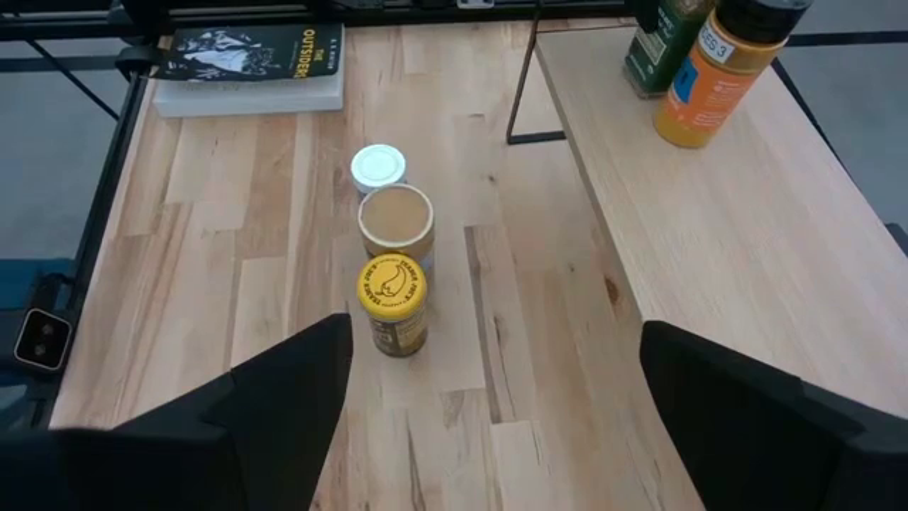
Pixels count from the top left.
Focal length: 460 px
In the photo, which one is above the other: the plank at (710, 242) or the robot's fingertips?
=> the plank at (710, 242)
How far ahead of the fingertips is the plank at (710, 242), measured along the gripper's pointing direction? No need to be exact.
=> 0.20 m
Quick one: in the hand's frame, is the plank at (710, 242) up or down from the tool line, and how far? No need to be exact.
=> 0.04 m down
